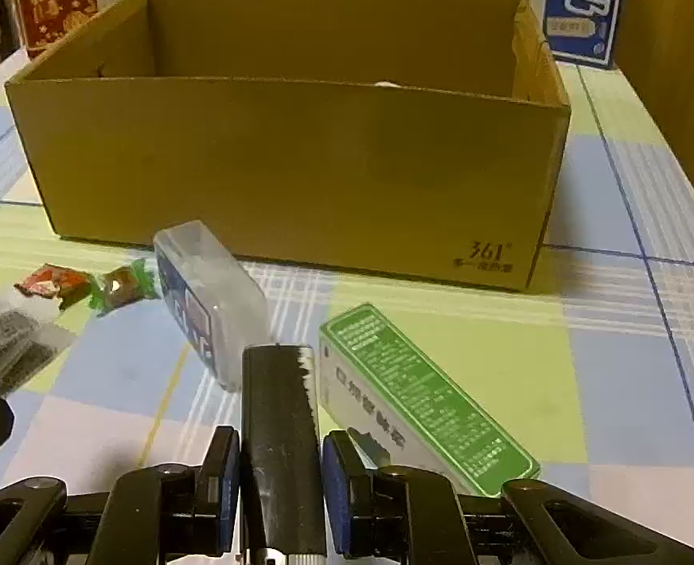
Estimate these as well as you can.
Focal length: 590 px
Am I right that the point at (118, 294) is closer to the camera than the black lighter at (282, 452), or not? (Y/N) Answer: N
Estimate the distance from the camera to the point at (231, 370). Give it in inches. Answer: 12.1 inches
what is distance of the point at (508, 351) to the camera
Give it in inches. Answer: 13.5 inches
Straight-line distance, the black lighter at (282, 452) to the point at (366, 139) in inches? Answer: 8.4 inches
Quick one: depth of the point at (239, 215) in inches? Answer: 14.4 inches
